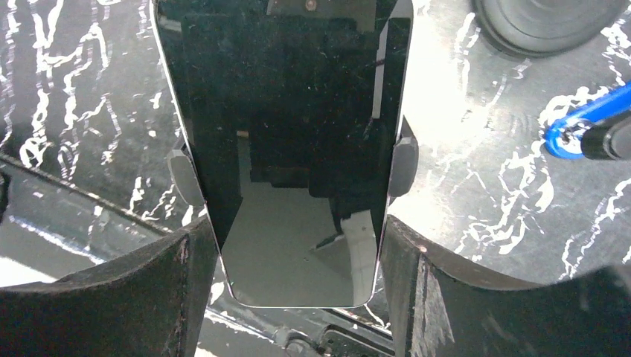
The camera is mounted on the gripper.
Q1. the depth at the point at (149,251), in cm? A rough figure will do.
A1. Roughly 10 centimeters from the viewpoint.

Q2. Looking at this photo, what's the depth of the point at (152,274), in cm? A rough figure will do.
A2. Roughly 8 centimeters from the viewpoint.

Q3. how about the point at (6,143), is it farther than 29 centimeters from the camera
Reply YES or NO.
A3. YES.

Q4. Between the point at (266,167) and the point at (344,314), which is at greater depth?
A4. The point at (344,314), I'd say.

